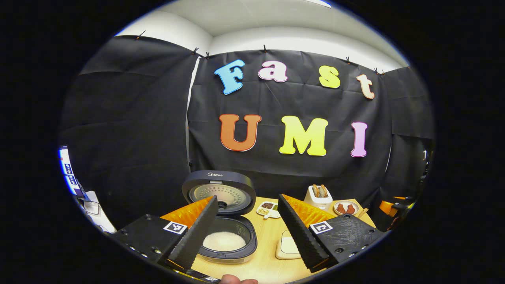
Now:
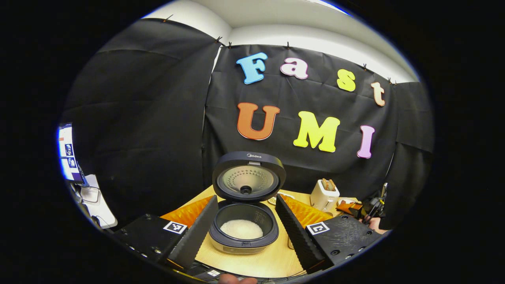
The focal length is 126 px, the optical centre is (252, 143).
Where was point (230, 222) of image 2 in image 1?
[213, 234]
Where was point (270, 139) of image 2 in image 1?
[255, 149]
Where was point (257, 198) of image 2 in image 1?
[235, 212]
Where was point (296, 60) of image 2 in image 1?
[274, 63]
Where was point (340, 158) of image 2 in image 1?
[332, 161]
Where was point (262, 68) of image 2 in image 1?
[240, 76]
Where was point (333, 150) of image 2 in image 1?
[323, 153]
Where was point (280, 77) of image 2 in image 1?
[259, 83]
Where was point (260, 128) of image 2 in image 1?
[244, 139]
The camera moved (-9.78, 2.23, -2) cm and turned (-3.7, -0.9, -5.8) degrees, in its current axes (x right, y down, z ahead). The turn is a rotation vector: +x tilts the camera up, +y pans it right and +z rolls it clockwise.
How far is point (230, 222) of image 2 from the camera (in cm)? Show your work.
Same point in image 1: (213, 234)
Lens distortion: too large to triangulate
Estimated depth: about 37.5 cm
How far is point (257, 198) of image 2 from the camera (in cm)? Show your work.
Same point in image 1: (235, 212)
Lens distortion: too large to triangulate
Estimated depth: about 40.6 cm
